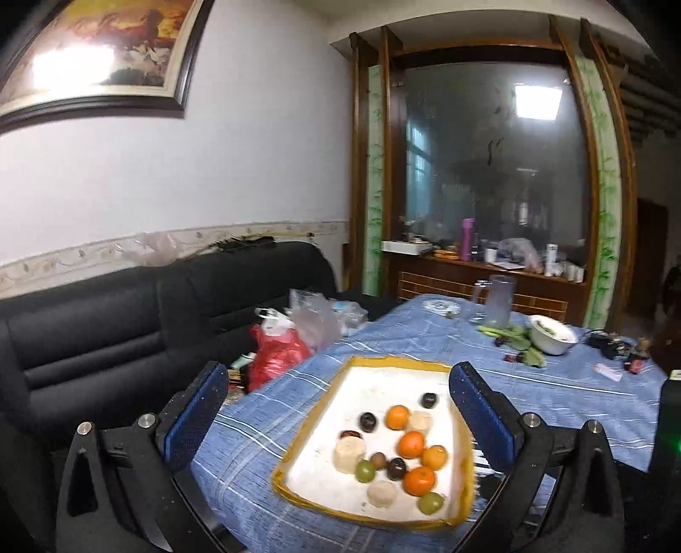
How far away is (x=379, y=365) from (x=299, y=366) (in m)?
0.14

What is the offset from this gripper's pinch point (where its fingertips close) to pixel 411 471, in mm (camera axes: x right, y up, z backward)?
(76, -161, -88)

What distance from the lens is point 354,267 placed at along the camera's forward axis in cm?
180.6

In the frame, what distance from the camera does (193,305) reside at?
2.909 ft

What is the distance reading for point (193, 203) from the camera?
3.450 ft

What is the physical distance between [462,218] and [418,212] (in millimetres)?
297

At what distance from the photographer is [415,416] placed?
30.0 centimetres

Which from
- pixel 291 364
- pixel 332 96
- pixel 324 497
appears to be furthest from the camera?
pixel 332 96

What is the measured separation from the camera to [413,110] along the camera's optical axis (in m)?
1.39

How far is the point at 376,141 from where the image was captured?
5.138 feet

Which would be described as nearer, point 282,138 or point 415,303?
point 415,303

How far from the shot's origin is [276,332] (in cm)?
99.6

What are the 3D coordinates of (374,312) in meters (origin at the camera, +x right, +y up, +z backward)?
(0.185, -0.137, -1.373)

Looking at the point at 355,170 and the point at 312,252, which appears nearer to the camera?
the point at 312,252

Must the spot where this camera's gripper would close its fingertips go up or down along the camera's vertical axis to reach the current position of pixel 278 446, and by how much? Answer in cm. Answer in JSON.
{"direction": "down", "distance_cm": 15.9}

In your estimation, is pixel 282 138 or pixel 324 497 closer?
pixel 324 497

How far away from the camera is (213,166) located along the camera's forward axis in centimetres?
108.2

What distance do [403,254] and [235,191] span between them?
1.00m

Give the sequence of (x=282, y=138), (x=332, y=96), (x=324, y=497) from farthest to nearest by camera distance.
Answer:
(x=332, y=96)
(x=282, y=138)
(x=324, y=497)

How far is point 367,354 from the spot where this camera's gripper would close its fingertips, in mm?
390

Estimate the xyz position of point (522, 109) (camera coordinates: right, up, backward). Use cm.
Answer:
(103.3, 99.5, -94.2)

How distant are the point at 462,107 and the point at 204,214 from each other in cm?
158.1

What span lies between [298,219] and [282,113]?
68.8cm

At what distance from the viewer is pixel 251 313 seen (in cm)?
107.8

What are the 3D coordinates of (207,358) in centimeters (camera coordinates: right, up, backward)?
(-48.8, -26.9, -86.0)

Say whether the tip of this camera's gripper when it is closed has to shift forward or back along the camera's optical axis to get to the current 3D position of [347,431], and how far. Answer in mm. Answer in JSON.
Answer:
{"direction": "forward", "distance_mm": 152}

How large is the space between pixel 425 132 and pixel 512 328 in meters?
1.35
